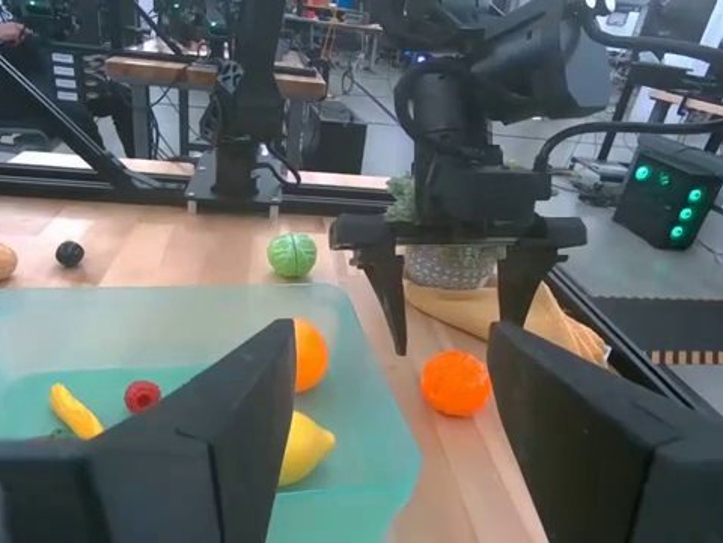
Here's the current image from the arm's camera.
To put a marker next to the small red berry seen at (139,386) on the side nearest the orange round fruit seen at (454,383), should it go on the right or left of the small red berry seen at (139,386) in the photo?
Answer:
right
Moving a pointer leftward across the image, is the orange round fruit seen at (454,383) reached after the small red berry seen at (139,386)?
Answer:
no
